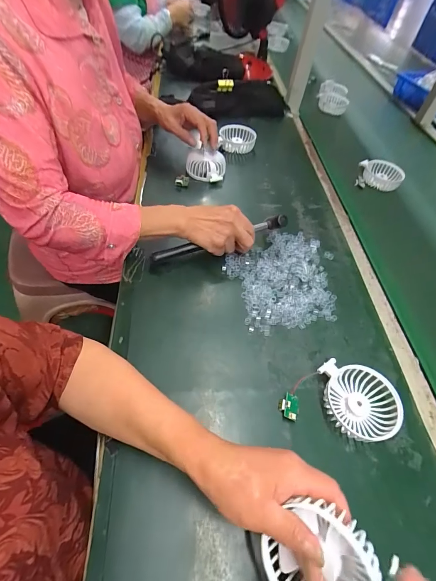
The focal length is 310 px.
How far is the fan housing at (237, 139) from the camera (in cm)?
74.4
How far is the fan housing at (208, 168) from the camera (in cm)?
68.1
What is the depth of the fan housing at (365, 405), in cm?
39.4
